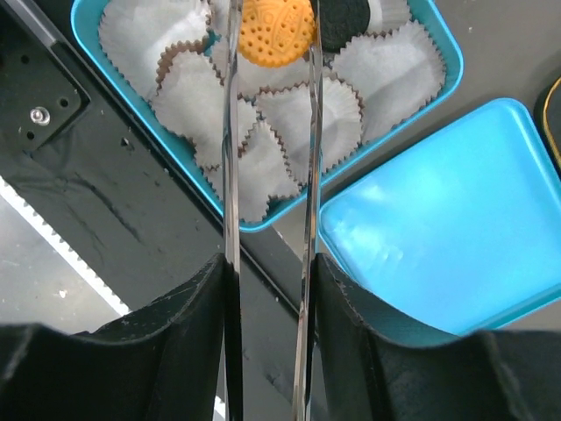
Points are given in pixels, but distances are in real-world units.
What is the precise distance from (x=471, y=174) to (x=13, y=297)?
42.6 cm

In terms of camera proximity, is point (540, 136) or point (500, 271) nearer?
point (540, 136)

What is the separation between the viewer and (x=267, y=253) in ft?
1.02

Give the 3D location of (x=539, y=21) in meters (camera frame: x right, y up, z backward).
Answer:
(0.190, 0.140, -0.249)

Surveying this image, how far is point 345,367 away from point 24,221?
328mm

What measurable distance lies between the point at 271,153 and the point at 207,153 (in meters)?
0.05

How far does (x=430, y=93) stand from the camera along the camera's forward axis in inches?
9.52

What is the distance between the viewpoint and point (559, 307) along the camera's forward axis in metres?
0.31

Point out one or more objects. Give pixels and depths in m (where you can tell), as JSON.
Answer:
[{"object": "black cookie", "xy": [346, 22], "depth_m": 0.236}, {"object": "orange cookie", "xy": [279, 35]}]

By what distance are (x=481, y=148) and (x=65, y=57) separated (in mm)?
338

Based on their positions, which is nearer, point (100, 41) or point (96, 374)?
point (96, 374)

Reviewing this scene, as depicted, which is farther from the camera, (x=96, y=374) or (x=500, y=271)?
(x=500, y=271)

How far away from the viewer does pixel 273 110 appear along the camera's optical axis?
25.2cm

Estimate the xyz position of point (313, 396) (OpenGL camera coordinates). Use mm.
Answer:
(33, -184, -342)

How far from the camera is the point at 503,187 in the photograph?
11.10 inches

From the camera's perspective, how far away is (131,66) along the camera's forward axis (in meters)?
0.25

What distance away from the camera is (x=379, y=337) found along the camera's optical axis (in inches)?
2.45

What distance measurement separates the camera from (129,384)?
5.1 cm
